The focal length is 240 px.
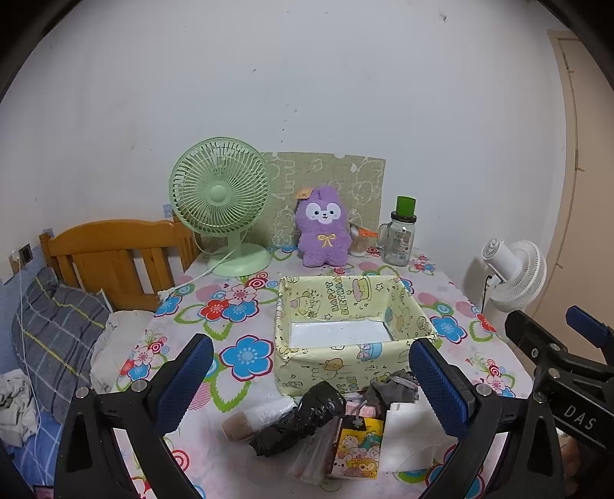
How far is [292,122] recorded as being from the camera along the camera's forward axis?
0.558 metres

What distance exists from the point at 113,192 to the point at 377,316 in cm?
89.3

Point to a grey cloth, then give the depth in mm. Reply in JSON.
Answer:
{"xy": [395, 388], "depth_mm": 231}

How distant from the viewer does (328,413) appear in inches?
8.43

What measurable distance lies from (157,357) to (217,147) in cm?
39.5

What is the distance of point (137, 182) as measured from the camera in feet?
1.904

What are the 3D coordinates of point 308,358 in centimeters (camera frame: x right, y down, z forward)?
(-0.1, 9.2, 23.0)

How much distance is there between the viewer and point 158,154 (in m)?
0.552

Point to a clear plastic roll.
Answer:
(257, 418)

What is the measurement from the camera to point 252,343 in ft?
1.201

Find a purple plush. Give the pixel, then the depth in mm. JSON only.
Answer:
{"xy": [324, 232], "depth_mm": 587}

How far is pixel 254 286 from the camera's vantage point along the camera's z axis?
20.42 inches

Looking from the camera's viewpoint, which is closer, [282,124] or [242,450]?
[242,450]

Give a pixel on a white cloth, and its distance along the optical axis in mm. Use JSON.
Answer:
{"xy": [411, 434], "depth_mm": 179}

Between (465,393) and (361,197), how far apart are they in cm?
67.2

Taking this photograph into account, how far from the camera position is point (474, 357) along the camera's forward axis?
0.321 meters

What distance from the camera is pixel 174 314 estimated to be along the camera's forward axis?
0.410 meters

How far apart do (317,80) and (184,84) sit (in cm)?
39.1

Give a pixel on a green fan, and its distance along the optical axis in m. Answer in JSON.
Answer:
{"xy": [221, 200], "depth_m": 0.425}

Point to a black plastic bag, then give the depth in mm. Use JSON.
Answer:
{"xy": [303, 418], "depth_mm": 214}

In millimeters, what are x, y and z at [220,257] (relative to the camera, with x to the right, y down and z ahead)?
(-233, -28, 590)

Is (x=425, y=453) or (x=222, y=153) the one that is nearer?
(x=425, y=453)

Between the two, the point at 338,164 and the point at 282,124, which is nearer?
the point at 282,124
